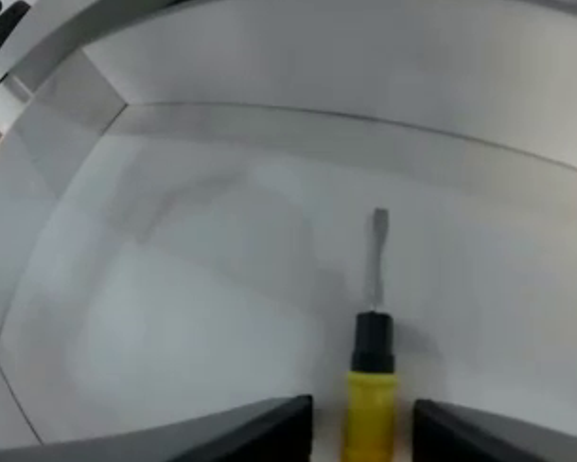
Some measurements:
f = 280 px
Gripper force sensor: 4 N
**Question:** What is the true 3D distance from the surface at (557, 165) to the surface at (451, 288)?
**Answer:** 0.092 m

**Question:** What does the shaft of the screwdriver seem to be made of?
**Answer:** It seems to be made of metal.

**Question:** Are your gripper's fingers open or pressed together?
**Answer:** They are apart, with the tool's handle between them.

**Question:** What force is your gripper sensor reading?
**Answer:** 4 N

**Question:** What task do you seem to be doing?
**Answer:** Picking up or placing a screwdriver

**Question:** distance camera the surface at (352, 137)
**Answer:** 0.150 m

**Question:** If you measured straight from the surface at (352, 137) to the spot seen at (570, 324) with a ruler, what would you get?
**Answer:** 0.141 m

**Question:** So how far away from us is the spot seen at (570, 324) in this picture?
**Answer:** 0.076 m

